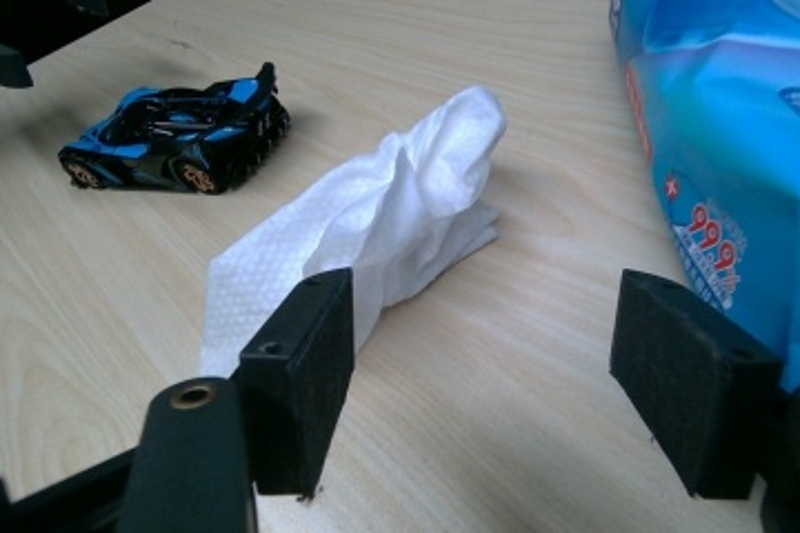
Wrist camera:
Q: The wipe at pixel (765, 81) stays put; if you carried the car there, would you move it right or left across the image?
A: right
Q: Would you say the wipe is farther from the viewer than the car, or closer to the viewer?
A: closer
